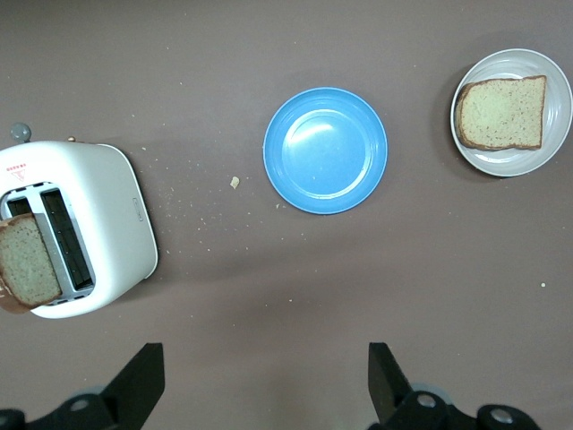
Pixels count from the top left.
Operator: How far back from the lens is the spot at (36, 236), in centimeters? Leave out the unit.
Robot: 42.0
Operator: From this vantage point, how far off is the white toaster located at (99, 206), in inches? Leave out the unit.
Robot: 17.1
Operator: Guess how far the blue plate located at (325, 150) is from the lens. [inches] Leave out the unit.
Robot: 22.3
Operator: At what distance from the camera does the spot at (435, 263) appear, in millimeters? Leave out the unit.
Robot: 607
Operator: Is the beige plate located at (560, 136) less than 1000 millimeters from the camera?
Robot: yes
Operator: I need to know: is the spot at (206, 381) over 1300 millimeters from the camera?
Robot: no
